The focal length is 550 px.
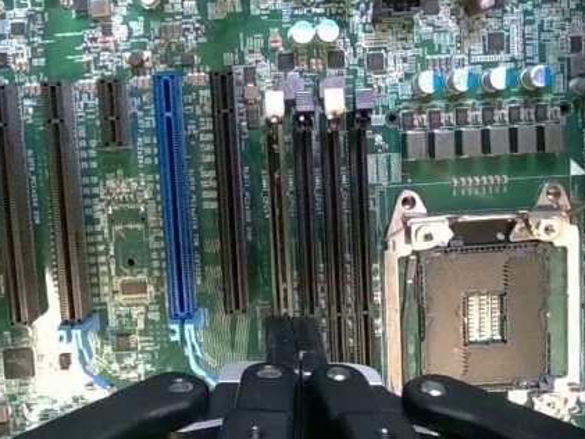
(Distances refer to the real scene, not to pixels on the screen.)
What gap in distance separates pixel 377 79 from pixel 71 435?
6.45 inches

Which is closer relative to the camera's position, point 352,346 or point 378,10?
point 378,10

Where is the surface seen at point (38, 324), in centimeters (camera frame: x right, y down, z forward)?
(-10.0, 4.1, 21.0)

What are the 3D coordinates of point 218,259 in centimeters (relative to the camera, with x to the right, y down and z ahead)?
(-2.9, 1.5, 21.3)

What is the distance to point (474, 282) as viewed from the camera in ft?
0.72

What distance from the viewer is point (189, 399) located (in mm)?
101

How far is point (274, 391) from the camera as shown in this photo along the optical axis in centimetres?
10.7

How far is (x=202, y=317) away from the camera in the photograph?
8.44 inches

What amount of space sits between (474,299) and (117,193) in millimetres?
145

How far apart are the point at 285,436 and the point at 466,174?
153mm

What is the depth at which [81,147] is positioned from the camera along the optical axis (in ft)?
0.66

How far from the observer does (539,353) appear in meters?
0.23

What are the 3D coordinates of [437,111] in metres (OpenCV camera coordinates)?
(0.055, -0.041, 0.210)

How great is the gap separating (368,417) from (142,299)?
137mm

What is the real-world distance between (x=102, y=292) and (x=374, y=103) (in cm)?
12.5

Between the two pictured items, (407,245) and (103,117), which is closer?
(103,117)

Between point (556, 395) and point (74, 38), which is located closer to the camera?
point (74, 38)

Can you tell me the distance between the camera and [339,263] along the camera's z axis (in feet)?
0.70

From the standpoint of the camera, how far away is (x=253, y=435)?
9.0cm

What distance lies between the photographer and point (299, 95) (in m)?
0.19

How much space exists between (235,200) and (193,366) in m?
0.07
